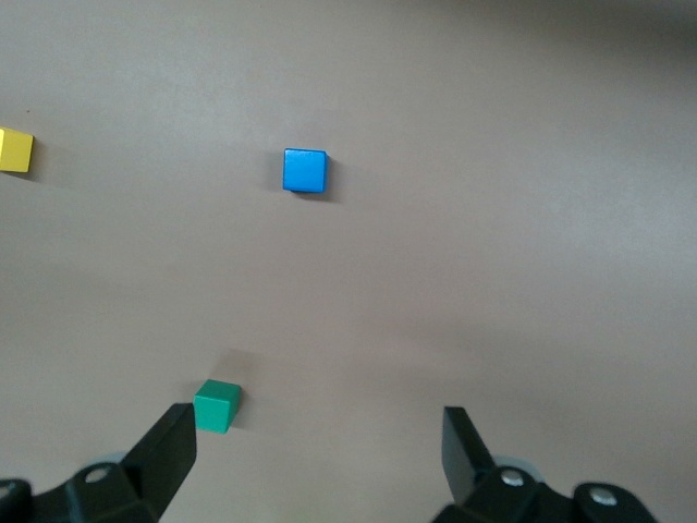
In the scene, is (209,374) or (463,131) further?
(209,374)

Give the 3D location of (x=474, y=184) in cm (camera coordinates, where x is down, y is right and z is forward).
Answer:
(-10.4, 16.2, 55.6)

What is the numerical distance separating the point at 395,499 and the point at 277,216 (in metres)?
0.457

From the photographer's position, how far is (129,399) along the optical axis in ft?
1.999

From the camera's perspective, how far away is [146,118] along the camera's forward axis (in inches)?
21.47

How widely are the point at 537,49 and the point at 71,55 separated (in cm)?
59.3

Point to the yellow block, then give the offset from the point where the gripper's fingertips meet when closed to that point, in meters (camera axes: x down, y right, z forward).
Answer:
(16, 149), offset (-0.204, -0.414, 0.367)

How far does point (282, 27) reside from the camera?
0.527 meters

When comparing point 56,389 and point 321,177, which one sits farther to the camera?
point 56,389

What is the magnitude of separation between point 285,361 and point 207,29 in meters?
0.448

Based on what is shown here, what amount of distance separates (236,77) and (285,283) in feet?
0.902

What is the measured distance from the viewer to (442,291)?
1.902ft

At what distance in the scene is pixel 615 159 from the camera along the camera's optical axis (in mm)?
549

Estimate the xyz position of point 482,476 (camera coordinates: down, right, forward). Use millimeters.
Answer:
(57, 35, 112)

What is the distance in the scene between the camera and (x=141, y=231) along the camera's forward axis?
56.9 cm

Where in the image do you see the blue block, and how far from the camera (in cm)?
[306, 172], 50.8 cm

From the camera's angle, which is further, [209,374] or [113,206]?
[209,374]

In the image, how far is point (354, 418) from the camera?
61.2 centimetres

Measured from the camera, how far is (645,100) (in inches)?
21.15
